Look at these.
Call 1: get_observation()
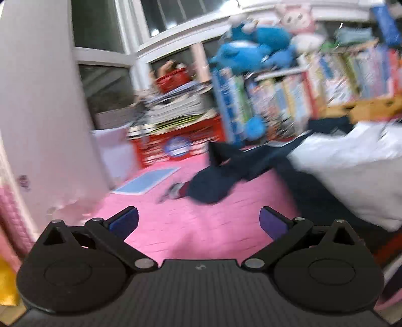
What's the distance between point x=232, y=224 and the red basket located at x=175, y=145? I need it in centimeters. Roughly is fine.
47
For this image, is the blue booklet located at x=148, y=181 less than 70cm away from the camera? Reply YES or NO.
YES
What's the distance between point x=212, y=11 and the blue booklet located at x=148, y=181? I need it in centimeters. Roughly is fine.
88
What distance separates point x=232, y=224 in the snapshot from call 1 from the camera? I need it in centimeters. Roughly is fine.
26
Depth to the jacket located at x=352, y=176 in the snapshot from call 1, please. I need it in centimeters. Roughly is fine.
23
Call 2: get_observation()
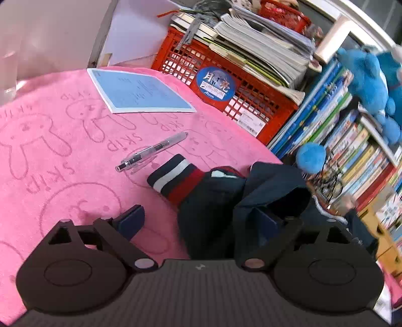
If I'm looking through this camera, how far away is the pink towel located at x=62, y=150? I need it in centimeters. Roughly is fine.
15
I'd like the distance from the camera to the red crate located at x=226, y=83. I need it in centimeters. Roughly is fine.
40
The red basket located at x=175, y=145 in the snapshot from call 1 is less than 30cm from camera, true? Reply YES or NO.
NO
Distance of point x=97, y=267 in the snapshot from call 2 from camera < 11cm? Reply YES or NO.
YES
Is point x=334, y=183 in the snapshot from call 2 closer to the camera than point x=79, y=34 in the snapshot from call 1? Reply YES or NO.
YES
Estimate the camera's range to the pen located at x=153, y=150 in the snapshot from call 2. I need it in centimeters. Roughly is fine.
21
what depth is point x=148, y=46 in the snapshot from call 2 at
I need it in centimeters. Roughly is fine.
38
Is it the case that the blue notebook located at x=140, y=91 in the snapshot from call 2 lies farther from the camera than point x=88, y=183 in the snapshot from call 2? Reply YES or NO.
YES
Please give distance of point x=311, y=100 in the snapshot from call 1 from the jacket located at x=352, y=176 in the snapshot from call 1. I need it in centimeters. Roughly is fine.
43
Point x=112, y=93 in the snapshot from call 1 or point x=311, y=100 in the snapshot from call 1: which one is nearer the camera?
point x=311, y=100 in the snapshot from call 1
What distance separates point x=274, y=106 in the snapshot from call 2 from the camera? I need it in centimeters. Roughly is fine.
37
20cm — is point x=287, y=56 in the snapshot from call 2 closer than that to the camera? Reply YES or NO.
NO
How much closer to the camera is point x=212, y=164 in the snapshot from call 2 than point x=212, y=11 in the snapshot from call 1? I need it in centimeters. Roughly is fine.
48
